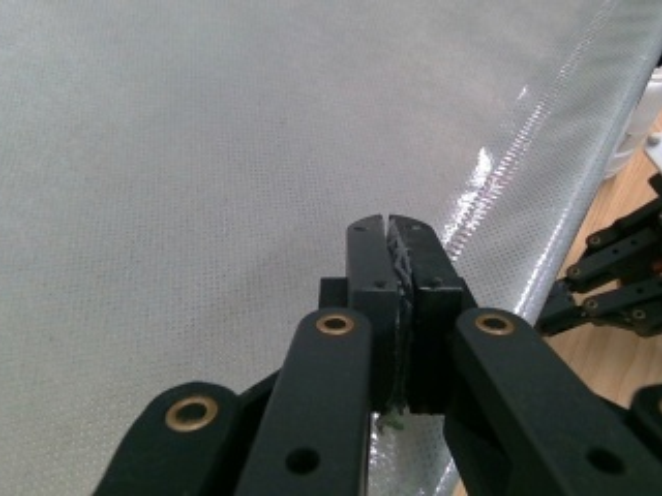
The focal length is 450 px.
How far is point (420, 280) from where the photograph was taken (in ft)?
0.263

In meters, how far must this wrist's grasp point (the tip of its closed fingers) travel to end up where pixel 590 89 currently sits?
0.104

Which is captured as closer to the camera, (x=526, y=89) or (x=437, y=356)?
(x=437, y=356)

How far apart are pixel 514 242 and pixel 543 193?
0.026 metres

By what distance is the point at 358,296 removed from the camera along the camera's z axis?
79 millimetres

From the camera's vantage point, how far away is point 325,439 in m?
0.052

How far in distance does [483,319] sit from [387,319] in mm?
16

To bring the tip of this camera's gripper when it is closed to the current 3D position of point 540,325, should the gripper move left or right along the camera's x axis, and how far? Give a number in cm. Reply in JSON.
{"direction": "right", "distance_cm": 11.0}

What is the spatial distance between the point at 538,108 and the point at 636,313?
135 millimetres

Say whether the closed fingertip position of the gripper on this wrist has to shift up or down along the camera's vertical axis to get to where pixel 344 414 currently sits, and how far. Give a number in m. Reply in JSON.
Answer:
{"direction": "down", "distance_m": 0.019}

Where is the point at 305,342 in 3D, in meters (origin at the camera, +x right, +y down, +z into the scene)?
(-0.004, 0.015, 0.069)

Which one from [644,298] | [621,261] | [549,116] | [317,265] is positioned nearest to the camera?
[317,265]

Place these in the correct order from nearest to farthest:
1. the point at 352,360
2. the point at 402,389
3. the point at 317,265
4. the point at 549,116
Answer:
the point at 352,360 < the point at 402,389 < the point at 317,265 < the point at 549,116

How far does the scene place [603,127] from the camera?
0.449 ft

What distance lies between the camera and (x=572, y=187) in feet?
0.412

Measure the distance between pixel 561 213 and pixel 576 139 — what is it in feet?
0.109

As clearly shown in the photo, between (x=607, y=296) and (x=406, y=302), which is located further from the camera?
(x=607, y=296)

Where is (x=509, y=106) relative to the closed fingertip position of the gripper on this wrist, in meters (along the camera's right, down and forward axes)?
(0.052, -0.053, 0.048)

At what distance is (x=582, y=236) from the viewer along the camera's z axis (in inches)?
13.97

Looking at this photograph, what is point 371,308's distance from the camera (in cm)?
7.9

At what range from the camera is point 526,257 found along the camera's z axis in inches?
4.10

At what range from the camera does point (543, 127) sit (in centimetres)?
15.0

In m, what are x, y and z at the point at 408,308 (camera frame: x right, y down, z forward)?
(0.014, 0.011, 0.083)

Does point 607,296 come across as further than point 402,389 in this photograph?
Yes

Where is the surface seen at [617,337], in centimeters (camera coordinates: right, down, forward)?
(20.6, 6.5, 31.5)

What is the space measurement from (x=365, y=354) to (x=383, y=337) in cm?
1.4
